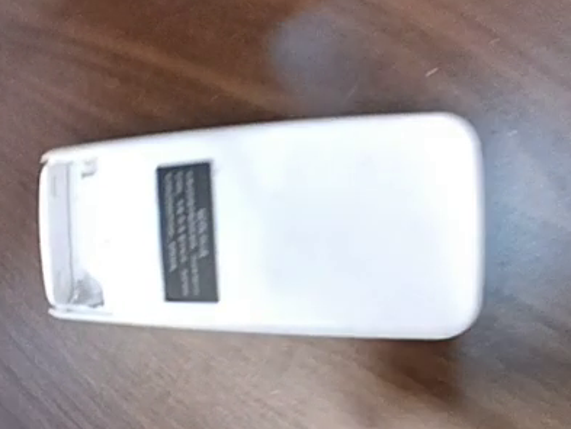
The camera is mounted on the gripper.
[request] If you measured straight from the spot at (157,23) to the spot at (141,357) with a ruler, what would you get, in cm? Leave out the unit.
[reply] 11.0
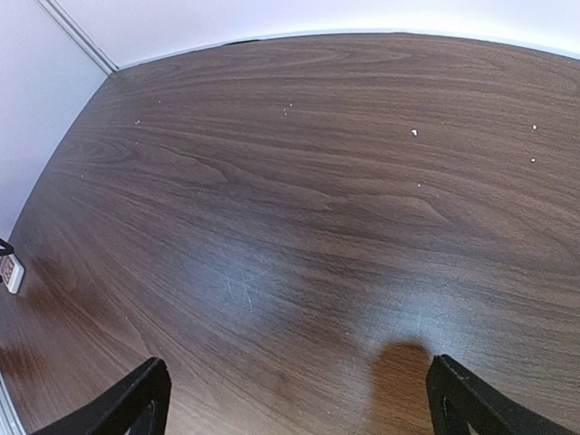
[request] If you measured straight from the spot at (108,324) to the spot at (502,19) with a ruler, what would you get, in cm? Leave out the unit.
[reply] 56.2
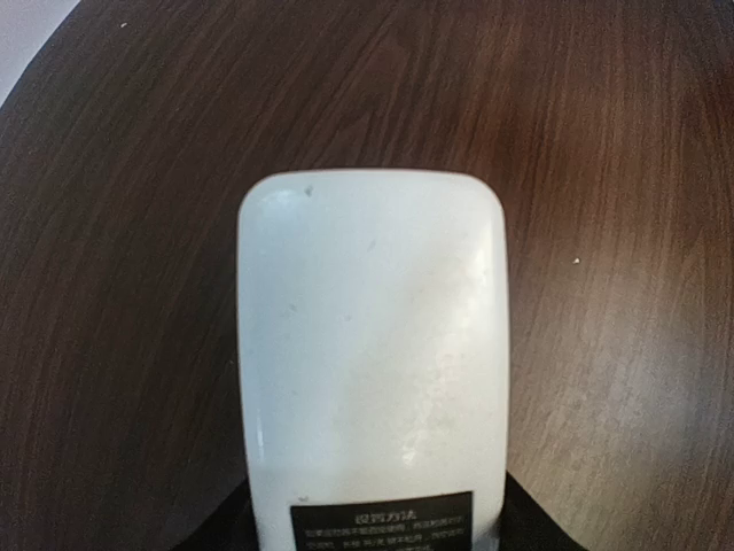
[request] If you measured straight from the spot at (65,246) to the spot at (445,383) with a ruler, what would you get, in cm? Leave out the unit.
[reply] 24.4
